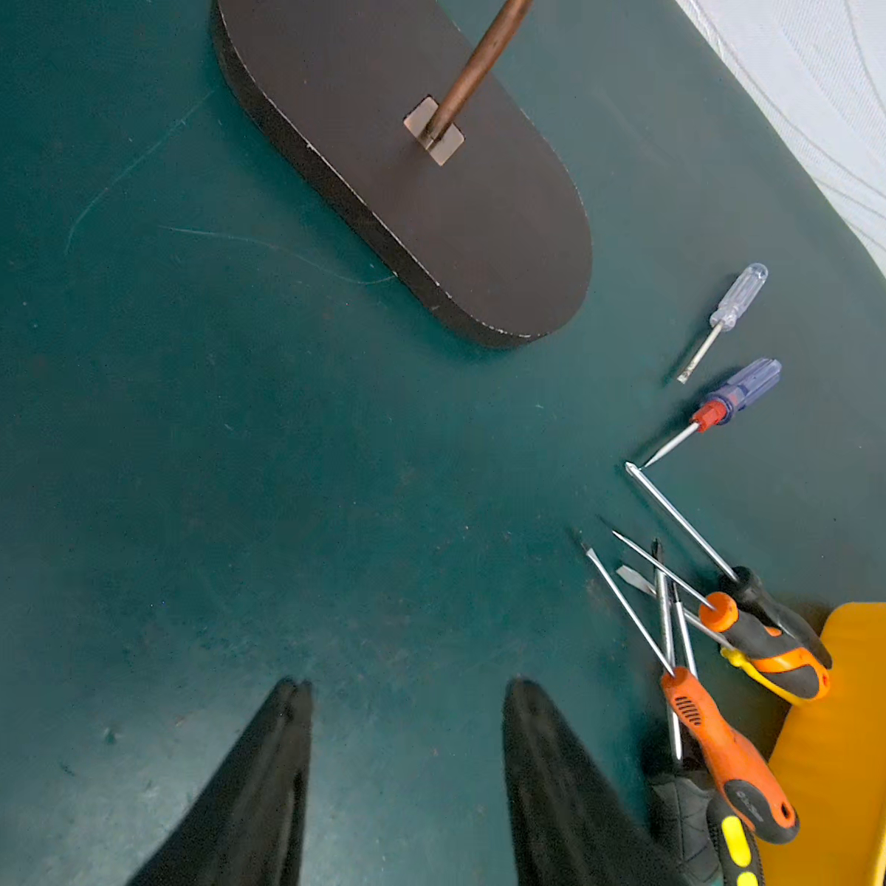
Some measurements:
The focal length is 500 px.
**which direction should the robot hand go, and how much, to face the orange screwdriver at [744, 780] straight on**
To line the gripper up with the orange screwdriver at [744, 780], it should move 15.3cm right and 14.8cm down.

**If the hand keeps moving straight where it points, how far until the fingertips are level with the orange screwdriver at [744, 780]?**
The along-axis distance from the fingertips to the orange screwdriver at [744, 780] works out to 7.3cm.

